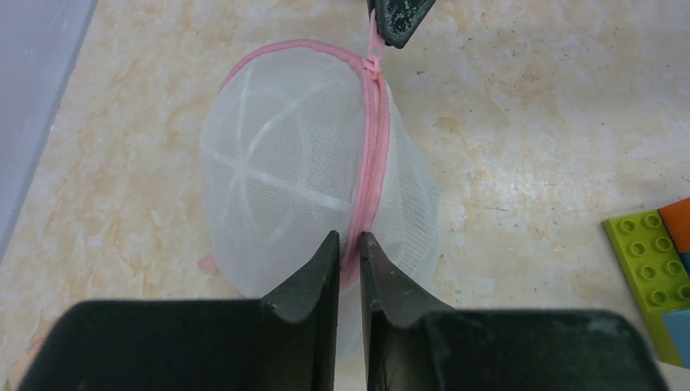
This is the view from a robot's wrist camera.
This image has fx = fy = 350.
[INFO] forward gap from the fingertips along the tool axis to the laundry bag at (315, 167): 1.3 inches.
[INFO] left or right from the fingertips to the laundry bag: Left.
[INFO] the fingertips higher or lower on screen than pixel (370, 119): Lower.
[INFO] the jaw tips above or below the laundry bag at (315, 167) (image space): Below.
